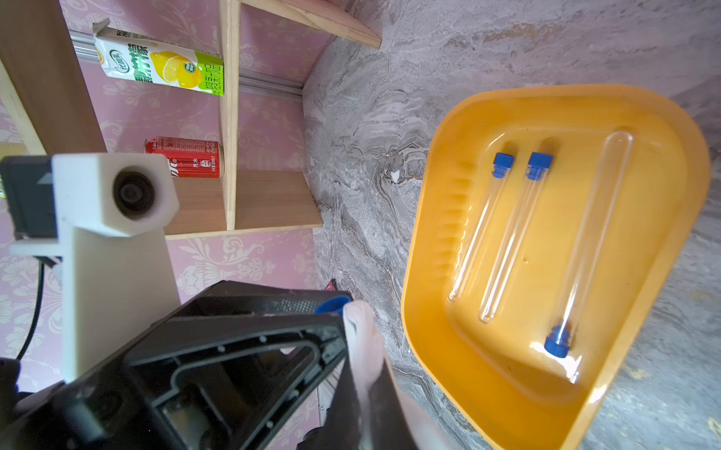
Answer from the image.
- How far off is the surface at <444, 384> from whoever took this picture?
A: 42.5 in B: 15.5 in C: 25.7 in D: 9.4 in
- D: 9.4 in
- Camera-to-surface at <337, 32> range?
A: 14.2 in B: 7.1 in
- A: 14.2 in
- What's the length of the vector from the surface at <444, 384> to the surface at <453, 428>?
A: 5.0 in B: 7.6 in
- A: 5.0 in
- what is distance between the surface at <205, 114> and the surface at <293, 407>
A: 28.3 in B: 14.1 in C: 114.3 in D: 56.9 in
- A: 28.3 in
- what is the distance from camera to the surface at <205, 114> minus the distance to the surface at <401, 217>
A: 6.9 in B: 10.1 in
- B: 10.1 in
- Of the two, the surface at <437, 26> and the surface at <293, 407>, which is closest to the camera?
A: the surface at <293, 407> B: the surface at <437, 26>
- A: the surface at <293, 407>
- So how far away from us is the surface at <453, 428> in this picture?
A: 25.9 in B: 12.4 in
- B: 12.4 in
